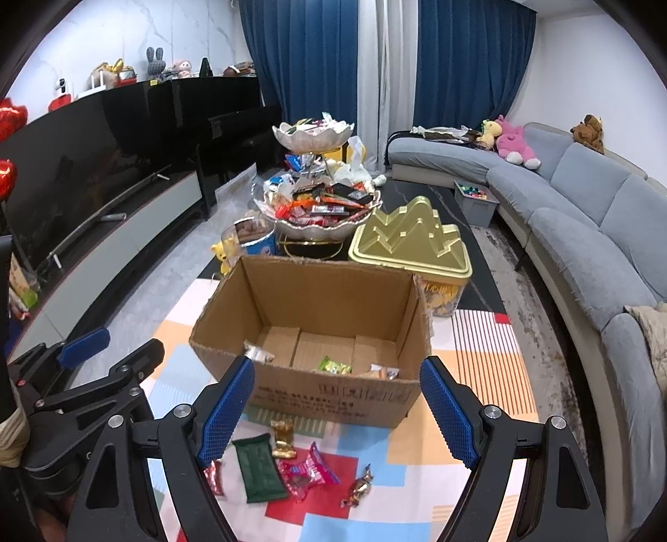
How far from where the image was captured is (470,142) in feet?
5.569

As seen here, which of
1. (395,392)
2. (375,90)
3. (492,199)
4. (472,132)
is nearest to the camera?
(395,392)

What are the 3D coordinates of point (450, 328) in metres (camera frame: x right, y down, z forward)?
(0.202, 0.073, 0.425)

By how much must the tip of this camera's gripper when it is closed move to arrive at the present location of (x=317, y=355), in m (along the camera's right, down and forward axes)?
(-0.031, 0.066, 0.249)

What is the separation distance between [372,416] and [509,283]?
119.8 cm

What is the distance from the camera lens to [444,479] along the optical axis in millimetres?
237

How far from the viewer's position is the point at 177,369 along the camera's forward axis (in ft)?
1.177

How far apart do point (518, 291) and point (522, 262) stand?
0.218m

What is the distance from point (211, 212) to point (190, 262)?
648mm

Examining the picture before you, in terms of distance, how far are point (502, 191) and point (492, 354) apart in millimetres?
1371

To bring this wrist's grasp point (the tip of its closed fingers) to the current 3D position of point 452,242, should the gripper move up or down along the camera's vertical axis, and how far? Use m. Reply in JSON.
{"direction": "up", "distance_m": 0.108}

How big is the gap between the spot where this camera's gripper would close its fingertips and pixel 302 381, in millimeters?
107

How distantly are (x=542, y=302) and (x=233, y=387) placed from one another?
1411mm

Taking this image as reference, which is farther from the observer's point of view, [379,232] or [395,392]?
[379,232]

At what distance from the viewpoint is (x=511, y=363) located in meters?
0.359

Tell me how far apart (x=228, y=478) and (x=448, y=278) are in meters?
0.431

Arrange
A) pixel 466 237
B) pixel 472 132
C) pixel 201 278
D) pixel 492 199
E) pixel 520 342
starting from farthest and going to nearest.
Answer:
pixel 472 132 → pixel 492 199 → pixel 520 342 → pixel 466 237 → pixel 201 278

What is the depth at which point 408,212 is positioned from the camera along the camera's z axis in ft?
1.231

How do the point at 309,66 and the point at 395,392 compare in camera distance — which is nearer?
the point at 395,392

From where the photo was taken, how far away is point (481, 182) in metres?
1.557

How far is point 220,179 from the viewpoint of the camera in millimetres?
1791

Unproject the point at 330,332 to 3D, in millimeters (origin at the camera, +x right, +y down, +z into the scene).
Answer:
(-10, 70, 401)

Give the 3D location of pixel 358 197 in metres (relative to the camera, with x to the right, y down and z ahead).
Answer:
(0.047, -0.196, 0.539)

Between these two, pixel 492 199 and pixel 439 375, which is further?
pixel 492 199

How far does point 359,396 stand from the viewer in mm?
224

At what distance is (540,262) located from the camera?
933 millimetres

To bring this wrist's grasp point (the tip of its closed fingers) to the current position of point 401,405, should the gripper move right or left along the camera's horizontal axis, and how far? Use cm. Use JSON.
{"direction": "right", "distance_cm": 6.2}
